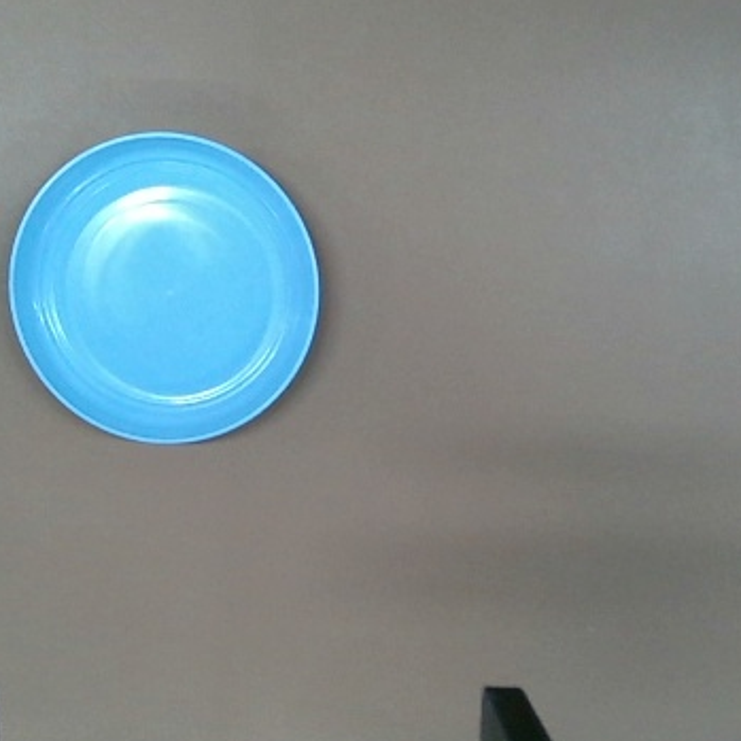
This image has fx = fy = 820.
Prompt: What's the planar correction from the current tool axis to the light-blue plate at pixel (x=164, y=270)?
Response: Adjust 7.5 centimeters to the left and 10.2 centimeters up.

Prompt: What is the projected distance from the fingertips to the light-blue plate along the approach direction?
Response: Around 39.1 centimeters forward.

